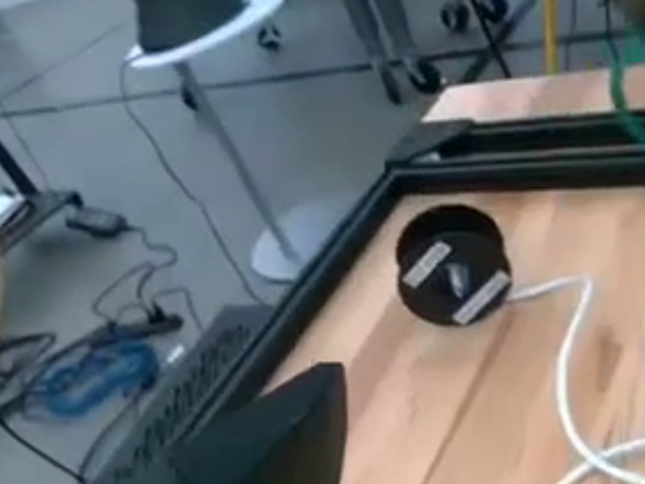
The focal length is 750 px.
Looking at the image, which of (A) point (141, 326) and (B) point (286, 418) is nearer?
(B) point (286, 418)

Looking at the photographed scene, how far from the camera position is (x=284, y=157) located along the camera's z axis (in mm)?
2641

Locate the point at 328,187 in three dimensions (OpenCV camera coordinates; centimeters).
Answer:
(2.6, -16.4, 231.8)

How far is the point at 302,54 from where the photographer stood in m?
3.43

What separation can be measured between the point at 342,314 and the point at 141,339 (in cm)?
163.8

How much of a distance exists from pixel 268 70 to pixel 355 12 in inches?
40.13

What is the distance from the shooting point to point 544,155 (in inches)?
21.20

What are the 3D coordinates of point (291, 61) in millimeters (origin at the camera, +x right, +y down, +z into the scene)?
(-123, -804, 3431)

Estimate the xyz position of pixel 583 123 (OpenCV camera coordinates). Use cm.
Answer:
(20.0, -9.2, 54.9)

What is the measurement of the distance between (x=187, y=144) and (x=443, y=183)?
261.4 centimetres

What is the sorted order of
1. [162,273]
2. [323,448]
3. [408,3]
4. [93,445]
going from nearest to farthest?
[323,448] → [93,445] → [162,273] → [408,3]

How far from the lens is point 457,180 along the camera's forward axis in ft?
1.87

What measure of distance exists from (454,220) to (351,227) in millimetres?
147

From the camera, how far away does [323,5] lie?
12.643 feet

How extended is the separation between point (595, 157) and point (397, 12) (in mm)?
2116

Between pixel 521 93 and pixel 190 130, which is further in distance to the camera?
pixel 190 130

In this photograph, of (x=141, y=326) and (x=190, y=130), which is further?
(x=190, y=130)

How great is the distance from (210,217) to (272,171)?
266 millimetres

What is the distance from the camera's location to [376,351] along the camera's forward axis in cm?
46.8

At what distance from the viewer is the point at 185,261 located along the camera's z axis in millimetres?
2329

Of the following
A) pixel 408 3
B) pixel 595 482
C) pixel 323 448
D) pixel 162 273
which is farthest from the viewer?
pixel 408 3

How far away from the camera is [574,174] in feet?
1.68

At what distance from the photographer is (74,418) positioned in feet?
6.25
